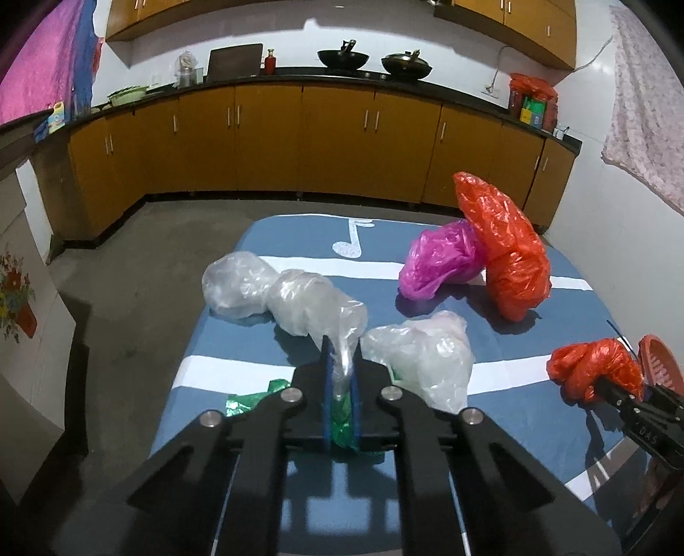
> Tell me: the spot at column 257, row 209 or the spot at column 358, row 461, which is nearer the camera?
spot at column 358, row 461
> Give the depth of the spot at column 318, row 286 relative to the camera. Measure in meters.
0.164
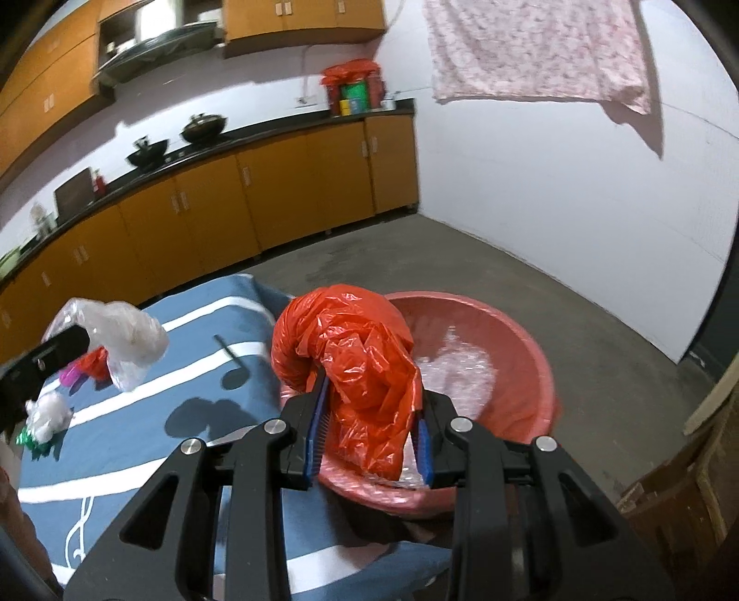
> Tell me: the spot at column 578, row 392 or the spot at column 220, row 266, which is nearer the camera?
spot at column 578, row 392
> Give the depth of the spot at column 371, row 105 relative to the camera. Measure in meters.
1.706
